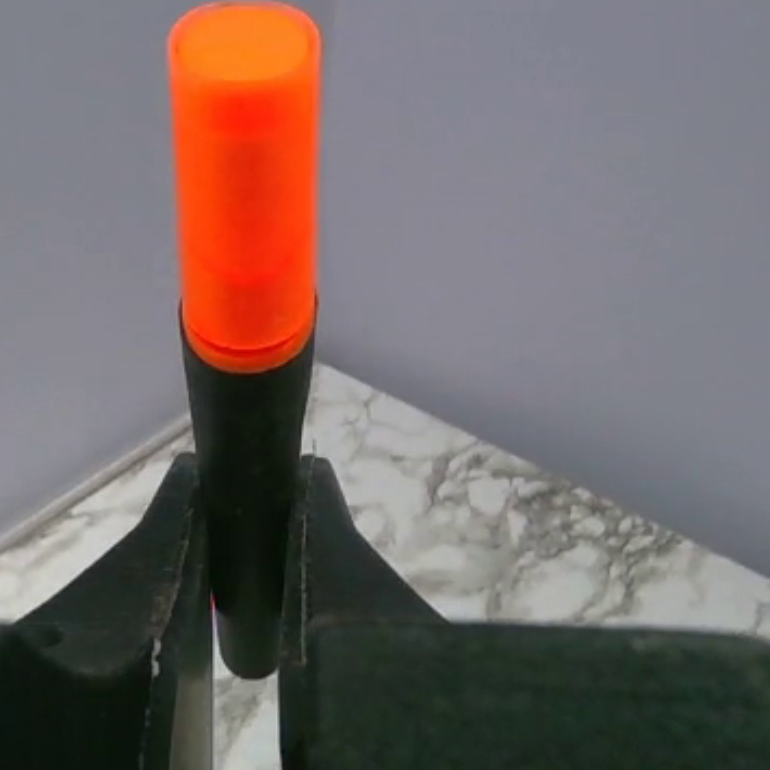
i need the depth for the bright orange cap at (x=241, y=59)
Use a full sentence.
Relative to the camera, the bright orange cap at (x=241, y=59) sits at a depth of 0.08 meters.
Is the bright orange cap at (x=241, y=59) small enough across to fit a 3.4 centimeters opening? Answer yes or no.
yes
